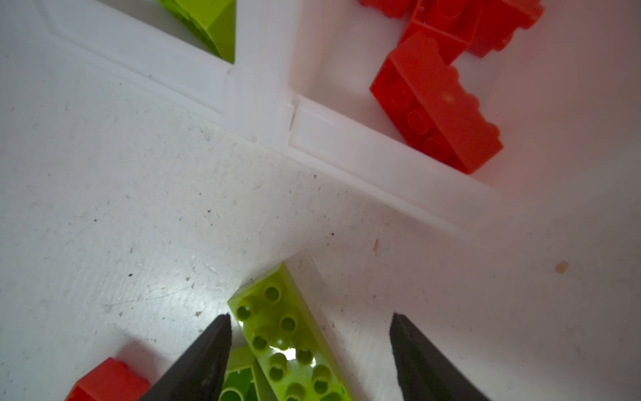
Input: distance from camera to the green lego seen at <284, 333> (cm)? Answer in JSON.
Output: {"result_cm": 11.4}
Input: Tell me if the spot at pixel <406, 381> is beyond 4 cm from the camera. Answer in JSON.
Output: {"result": true}
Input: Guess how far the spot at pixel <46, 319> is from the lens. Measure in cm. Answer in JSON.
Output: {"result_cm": 13.6}
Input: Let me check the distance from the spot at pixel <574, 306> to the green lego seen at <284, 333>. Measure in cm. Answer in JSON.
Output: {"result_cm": 17.0}
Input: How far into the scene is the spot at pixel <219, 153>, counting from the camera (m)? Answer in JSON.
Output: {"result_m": 0.137}
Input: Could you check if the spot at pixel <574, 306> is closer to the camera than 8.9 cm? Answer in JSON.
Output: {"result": false}
